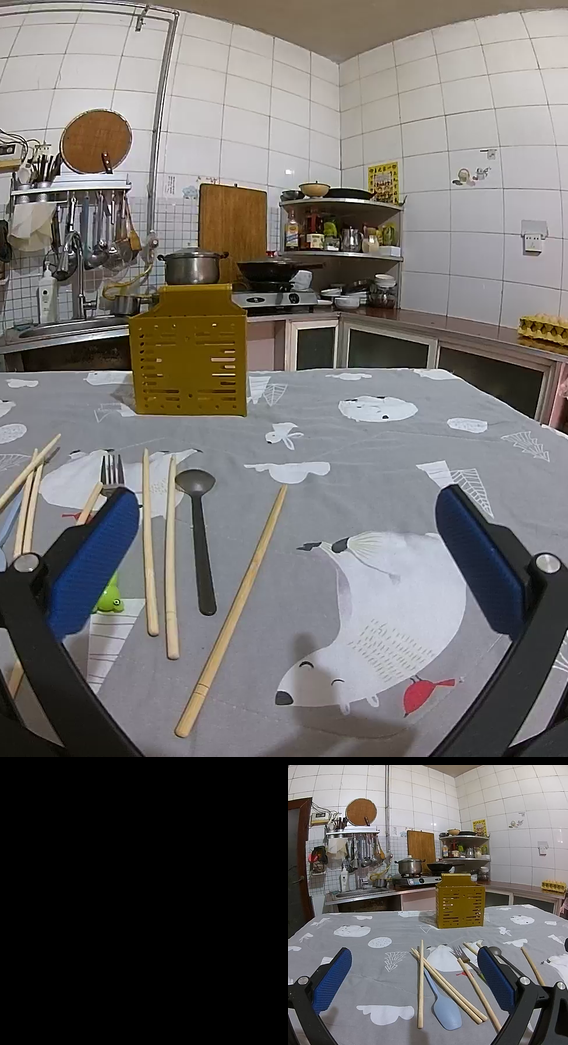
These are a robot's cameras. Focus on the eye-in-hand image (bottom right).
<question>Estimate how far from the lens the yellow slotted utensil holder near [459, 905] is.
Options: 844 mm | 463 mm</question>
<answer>463 mm</answer>
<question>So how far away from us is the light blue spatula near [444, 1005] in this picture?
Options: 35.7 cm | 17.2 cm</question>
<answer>17.2 cm</answer>
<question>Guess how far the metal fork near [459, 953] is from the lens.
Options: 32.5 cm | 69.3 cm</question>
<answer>32.5 cm</answer>
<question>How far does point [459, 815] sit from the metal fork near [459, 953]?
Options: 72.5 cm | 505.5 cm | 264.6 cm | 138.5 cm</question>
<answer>264.6 cm</answer>
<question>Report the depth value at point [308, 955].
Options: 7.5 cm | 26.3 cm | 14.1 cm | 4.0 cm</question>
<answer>26.3 cm</answer>
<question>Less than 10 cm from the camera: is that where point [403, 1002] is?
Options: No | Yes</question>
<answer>No</answer>
